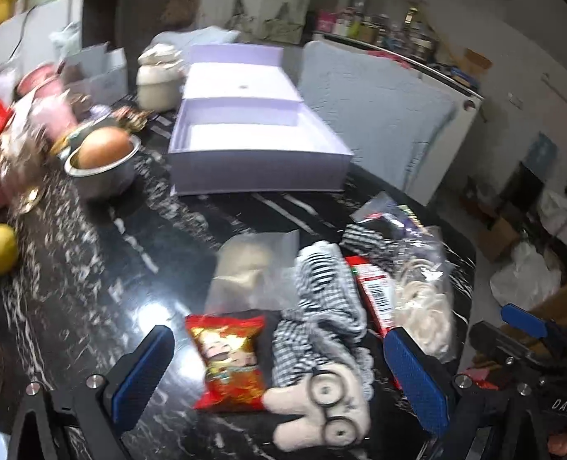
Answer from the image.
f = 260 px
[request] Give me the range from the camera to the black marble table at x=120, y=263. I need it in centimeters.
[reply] 20.1 centimeters
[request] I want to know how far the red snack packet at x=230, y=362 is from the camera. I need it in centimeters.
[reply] 13.4 centimeters
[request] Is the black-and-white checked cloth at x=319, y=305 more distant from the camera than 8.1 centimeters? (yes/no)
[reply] Yes
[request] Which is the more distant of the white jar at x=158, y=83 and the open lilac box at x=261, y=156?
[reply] The white jar
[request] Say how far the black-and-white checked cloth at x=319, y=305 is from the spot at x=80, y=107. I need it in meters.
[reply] 0.607 meters
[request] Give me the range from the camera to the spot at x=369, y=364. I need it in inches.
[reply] 6.3 inches
